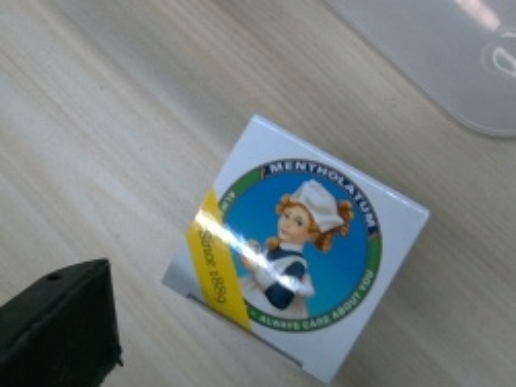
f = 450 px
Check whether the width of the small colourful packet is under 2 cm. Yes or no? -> no
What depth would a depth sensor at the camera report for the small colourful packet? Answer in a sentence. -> I'd say 10 cm.
